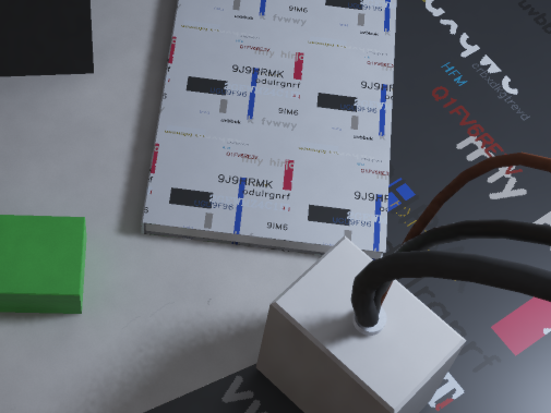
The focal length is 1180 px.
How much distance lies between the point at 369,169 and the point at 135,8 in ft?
0.693

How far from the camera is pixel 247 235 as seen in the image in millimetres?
744

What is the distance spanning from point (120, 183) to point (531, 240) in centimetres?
34.0

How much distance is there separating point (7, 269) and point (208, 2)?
0.828 feet

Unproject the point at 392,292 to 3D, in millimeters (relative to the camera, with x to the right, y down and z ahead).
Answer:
(64, 47, 643)

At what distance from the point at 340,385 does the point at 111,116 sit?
0.881 feet

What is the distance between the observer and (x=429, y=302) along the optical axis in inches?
29.50

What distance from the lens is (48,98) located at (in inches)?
31.40

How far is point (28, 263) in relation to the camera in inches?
27.74

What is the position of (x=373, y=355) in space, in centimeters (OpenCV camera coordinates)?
(5.2, 7.9, 62.3)

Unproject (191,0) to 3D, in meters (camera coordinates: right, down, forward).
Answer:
(-0.059, -0.146, 0.833)

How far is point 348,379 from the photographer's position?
0.622 m

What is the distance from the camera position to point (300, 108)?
0.796m

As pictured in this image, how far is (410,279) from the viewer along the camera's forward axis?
2.481 ft

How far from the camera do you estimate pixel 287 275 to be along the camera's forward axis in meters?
0.748

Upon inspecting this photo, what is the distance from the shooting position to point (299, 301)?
0.635 m

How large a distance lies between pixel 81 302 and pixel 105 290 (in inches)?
0.90
